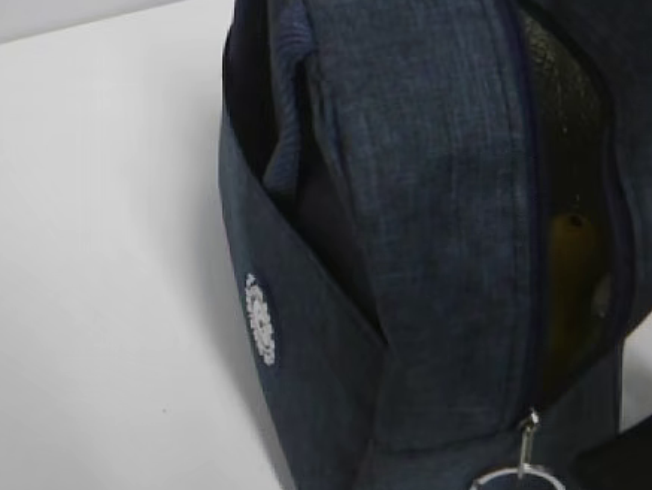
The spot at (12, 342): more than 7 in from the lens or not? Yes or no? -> Yes
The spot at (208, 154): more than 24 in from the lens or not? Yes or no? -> No
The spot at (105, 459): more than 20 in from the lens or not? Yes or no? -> No
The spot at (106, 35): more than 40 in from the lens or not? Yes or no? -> No
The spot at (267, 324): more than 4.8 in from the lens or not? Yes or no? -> Yes
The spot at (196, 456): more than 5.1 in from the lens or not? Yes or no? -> Yes
